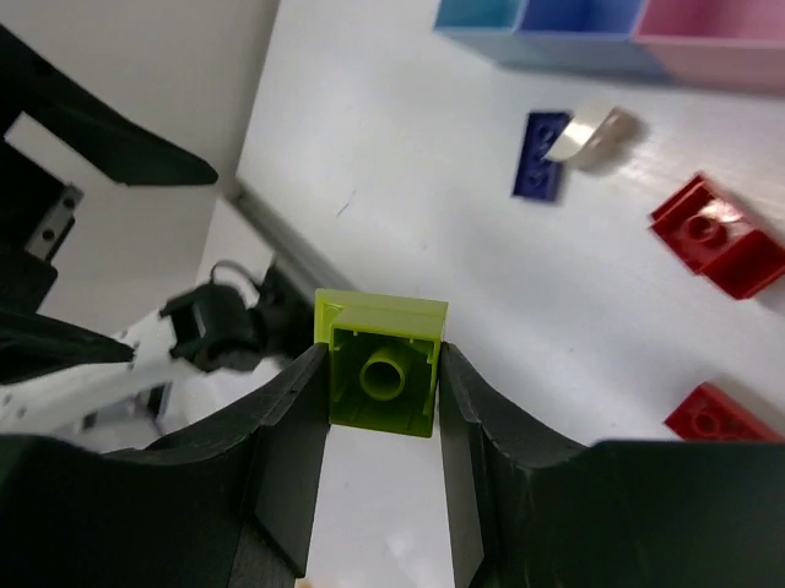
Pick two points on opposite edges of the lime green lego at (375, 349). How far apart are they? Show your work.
Actual span ≈ 4.1 cm
Endpoints: (367, 427), (382, 296)
Span in the image = √((382 − 367)² + (427 − 296)²) = 132 px
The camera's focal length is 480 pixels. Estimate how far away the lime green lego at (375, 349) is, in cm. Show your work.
Depth = focal length × actual span ÷ span in the image = 480 × 4.1 ÷ 132 = 14.9 cm
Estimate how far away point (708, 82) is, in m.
0.277
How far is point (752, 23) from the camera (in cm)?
26.4
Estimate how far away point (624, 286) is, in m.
0.317
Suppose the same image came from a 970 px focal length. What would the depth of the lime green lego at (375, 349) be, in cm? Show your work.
Depth = focal length × actual span ÷ span in the image = 970 × 4.1 ÷ 132 = 30.1 cm
